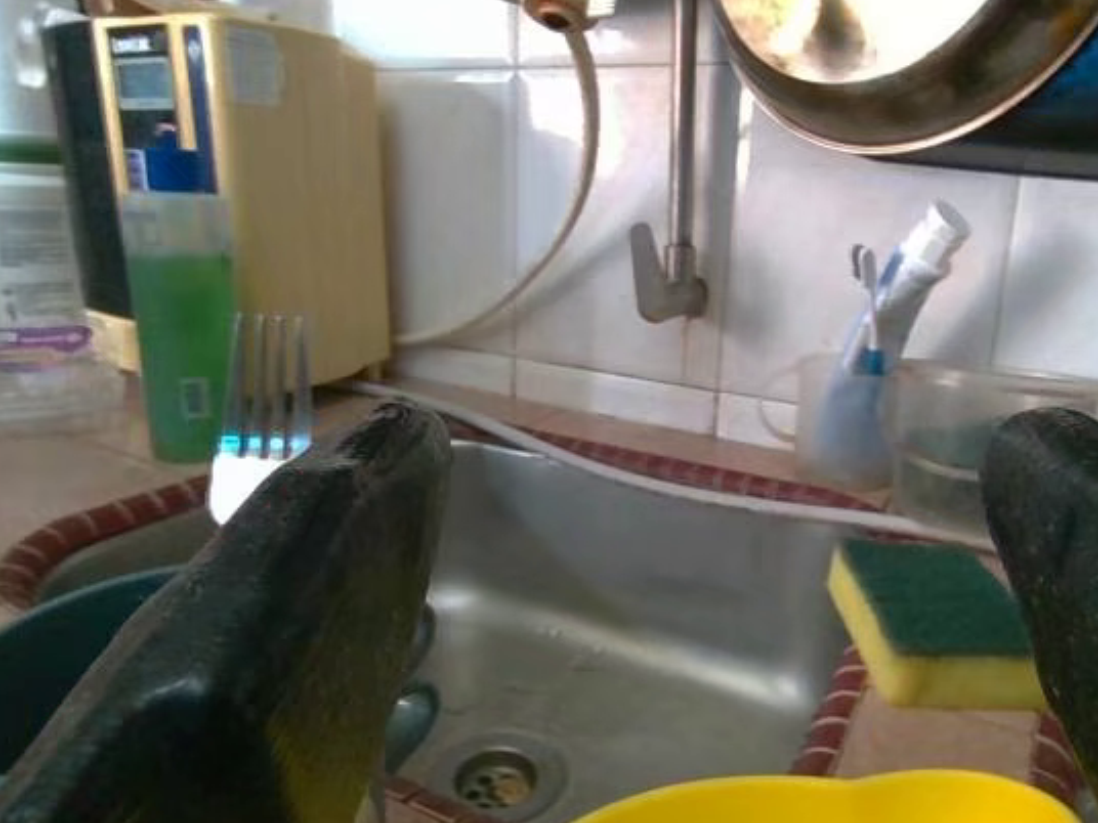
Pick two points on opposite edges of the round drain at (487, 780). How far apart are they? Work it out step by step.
Physical size ≈ 5.0 cm
Edges: (455, 780), (535, 780)
Apparent size = 535 − 455 = 80 px
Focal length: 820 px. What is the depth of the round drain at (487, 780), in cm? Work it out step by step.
Depth = focal length × physical size ÷ apparent size = 820 × 5.0 ÷ 80 = 51.2 cm
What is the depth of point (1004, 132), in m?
0.484
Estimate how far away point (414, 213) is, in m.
0.741
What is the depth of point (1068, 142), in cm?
47.4
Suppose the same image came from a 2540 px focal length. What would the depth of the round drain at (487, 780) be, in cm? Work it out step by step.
Depth = focal length × physical size ÷ apparent size = 2540 × 5.0 ÷ 80 = 158.8 cm
